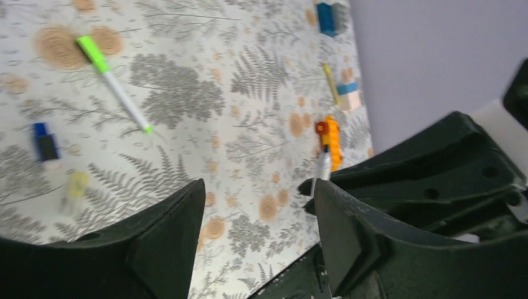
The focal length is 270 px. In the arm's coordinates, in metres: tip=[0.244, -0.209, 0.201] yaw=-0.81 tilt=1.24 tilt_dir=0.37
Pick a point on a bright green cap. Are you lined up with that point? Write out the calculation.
Bright green cap: pixel (86, 43)
Where the gripper would land if lowered straight down: (126, 193)
Error right in the picture ≈ -0.056 m
Error up in the picture ≈ 0.137 m
Picture right, in the arm's axes = (cos(yaw), sin(yaw)) = (cos(-0.81), sin(-0.81)) = (0.689, -0.724)
Picture up, in the arm's axes = (-sin(yaw), cos(yaw)) = (0.724, 0.689)
Move = error right · picture right + error up · picture up = -0.056 · (0.689, -0.724) + 0.137 · (0.724, 0.689) = (0.061, 0.135) m
Goal = tip + move = (0.244, -0.209) + (0.061, 0.135) = (0.305, -0.074) m
Length of the move = √(0.061² + 0.135²) = 0.148 m
Lined up (within 0.02 m)? 0.148 ≥ 0.02, so no
